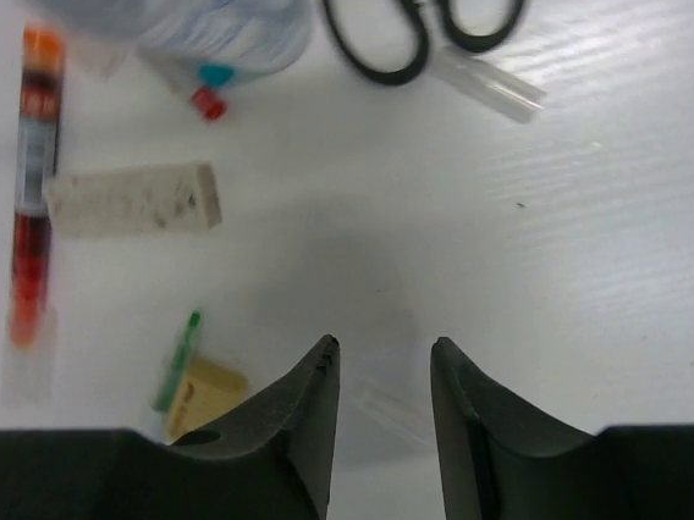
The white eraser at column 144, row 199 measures 0.021 meters across.
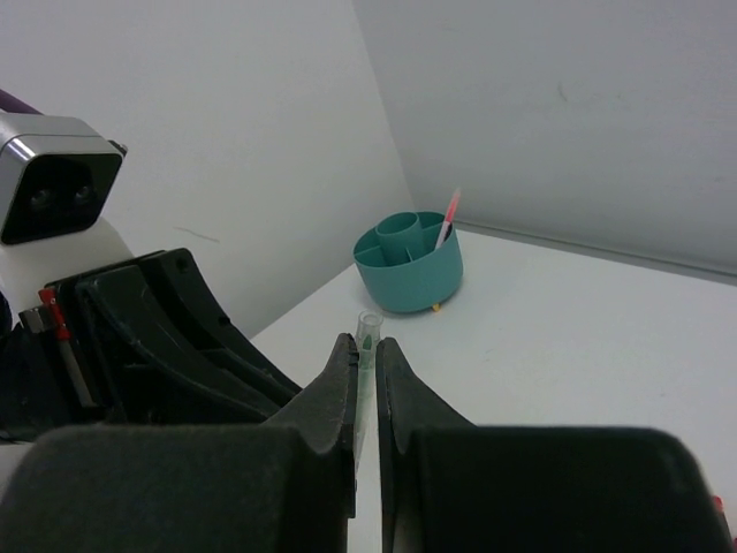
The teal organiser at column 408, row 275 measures 0.140 meters across.
